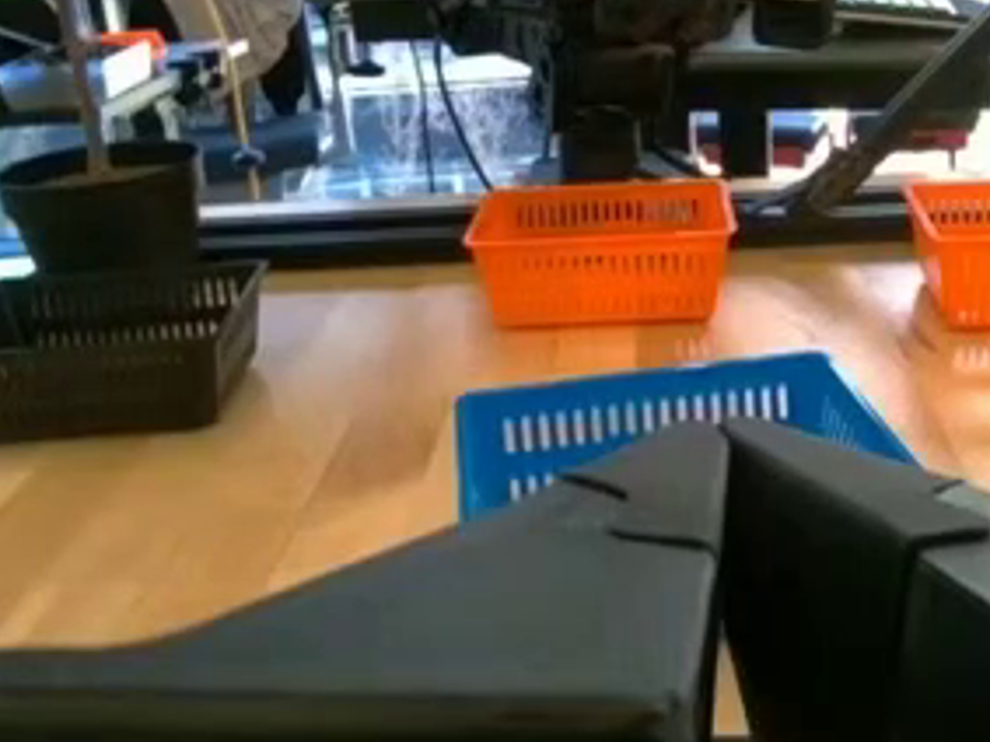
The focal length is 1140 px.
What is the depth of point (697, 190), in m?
0.744
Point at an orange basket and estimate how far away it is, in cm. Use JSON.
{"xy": [592, 253], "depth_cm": 67.1}
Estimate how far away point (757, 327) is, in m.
0.671
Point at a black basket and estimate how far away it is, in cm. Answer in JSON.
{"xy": [89, 355], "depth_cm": 56.0}
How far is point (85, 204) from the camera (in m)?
0.670
